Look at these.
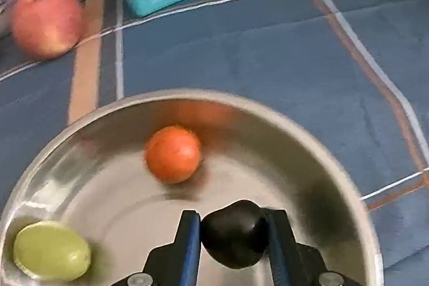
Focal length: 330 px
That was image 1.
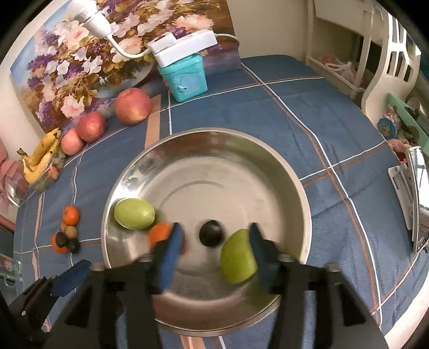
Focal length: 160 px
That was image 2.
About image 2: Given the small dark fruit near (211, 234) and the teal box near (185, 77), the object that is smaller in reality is the small dark fruit.
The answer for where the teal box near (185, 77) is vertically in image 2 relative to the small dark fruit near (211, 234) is up.
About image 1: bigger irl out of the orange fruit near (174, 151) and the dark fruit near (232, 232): the orange fruit
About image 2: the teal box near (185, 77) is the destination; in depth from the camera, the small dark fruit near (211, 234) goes farther
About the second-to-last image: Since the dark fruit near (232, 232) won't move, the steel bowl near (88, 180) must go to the right in the image to meet it.
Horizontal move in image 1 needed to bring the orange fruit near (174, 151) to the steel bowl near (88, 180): left.
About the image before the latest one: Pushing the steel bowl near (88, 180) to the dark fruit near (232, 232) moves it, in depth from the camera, closer
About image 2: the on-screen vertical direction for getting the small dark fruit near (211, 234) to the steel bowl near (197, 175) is up
